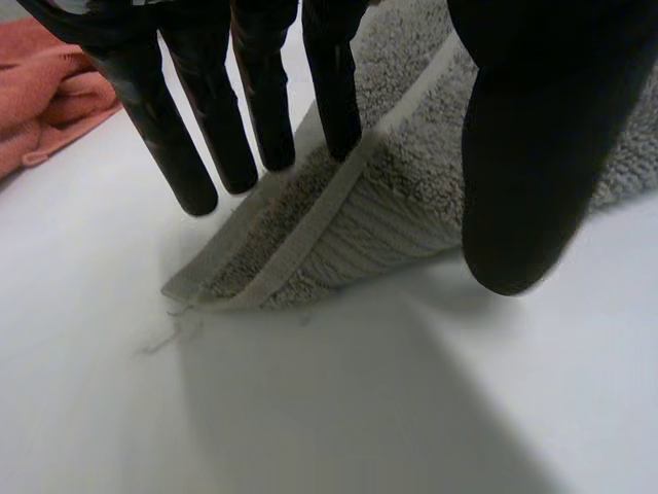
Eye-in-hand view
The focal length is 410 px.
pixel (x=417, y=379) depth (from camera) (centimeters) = 13.0
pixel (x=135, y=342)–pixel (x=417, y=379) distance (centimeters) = 11.2
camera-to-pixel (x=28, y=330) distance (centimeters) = 17.8
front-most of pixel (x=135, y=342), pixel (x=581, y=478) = pixel (x=581, y=478)
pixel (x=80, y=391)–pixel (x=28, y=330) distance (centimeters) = 5.0
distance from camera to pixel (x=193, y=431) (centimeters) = 13.4
